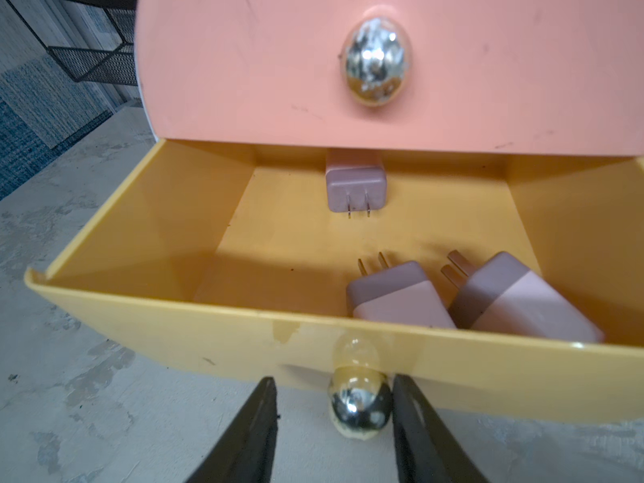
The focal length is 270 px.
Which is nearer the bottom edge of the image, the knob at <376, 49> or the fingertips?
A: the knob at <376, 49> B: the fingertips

B

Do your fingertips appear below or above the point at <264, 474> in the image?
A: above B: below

A

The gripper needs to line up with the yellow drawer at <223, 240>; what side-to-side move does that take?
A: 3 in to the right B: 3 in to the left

B

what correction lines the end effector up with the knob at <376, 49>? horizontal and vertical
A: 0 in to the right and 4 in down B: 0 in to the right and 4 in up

B

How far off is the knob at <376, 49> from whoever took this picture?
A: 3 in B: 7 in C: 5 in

A

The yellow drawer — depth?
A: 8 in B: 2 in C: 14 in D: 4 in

A

